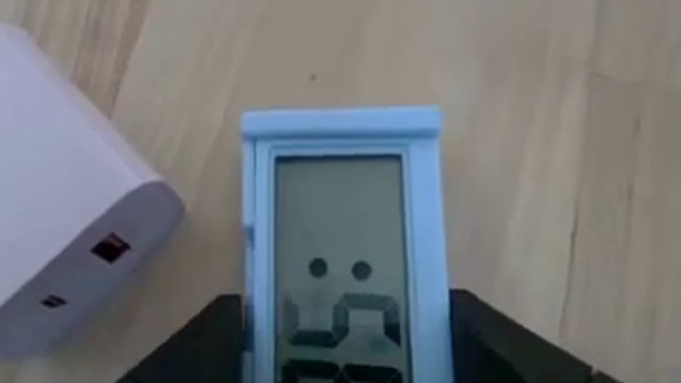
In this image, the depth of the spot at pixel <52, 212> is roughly 92 millimeters.
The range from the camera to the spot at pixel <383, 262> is 101 millimeters.
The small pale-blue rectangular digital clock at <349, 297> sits 99 millimeters from the camera.
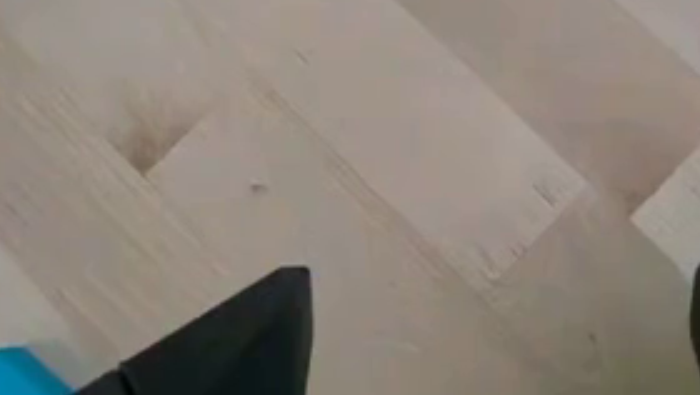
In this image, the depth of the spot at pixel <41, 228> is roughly 264 millimeters.
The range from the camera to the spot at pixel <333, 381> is 244 millimeters.
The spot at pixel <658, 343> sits 230 millimeters from the camera.
